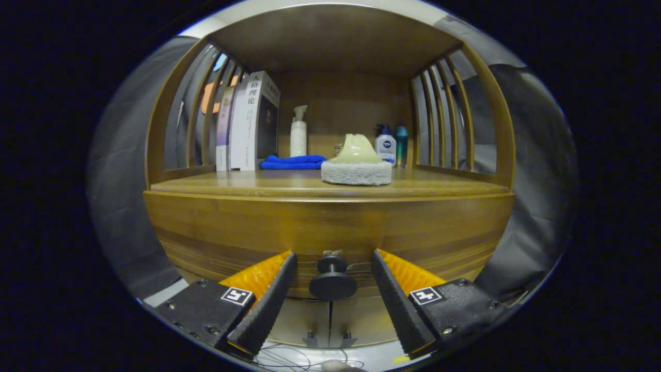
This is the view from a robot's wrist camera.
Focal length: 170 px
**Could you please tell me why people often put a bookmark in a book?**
A bookmark helps them find the page where they stopped reading.

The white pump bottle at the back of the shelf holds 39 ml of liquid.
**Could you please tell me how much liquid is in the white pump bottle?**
The white pump bottle holds 39 ml of liquid.

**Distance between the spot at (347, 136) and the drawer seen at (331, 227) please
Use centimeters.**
From the spot at (347, 136) to the drawer seen at (331, 227) it is 11.4 centimetres.

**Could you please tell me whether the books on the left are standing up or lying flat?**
The books are standing upright.

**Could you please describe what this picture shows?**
A two-fingered gripper faces a wooden cabinet whose shelf holds books, a cloth, some bottles and a pale object on a grey-white base, above a drawer with a dark knob.

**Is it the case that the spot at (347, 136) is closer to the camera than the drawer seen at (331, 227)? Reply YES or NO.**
NO

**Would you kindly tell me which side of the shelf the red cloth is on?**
The cloth is actually blue, left of centre.

